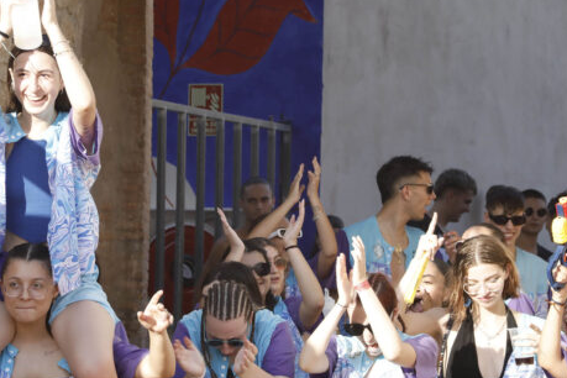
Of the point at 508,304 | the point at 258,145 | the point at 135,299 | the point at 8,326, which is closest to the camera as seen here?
the point at 8,326

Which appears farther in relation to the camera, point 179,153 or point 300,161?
point 300,161

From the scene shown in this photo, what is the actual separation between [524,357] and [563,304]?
57 cm

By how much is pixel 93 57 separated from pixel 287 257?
190 centimetres

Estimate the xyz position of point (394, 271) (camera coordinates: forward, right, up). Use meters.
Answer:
(11.05, 0.53, -0.39)

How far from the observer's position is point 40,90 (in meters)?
7.37

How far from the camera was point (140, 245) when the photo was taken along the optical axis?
1155 centimetres

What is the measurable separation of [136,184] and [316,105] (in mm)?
3747

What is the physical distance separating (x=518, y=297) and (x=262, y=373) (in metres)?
1.96

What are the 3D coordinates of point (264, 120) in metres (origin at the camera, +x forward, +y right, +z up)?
(14.98, -0.12, 0.44)

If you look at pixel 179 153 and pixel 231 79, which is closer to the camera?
pixel 179 153

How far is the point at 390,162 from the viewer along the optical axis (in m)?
11.8

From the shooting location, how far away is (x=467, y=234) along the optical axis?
1091cm

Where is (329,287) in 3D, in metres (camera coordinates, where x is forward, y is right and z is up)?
(10.44, 0.21, -0.44)

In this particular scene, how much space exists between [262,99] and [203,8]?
0.97m

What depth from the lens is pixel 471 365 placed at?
8.69 m

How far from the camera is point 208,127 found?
599 inches

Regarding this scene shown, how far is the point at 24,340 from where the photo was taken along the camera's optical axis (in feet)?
23.6

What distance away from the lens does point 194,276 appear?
44.7 ft

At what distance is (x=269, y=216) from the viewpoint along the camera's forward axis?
1150 cm

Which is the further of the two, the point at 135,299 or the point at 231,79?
the point at 231,79

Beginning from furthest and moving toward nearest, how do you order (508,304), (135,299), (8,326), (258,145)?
1. (258,145)
2. (135,299)
3. (508,304)
4. (8,326)

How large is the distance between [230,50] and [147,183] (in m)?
4.20
